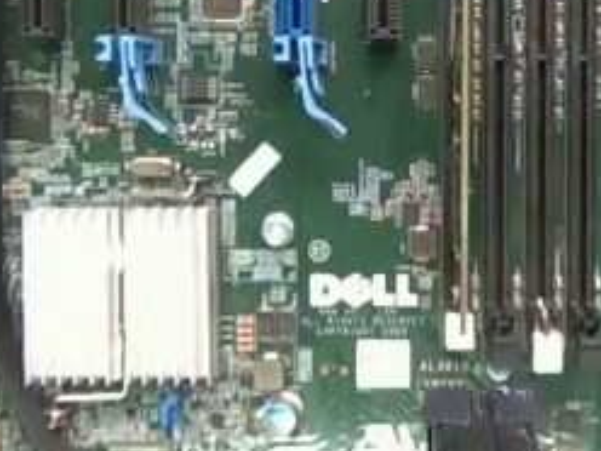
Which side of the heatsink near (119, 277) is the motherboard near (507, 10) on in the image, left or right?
Right.
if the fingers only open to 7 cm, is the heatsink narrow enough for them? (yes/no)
Yes.
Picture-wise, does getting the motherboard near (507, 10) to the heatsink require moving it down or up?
Down.
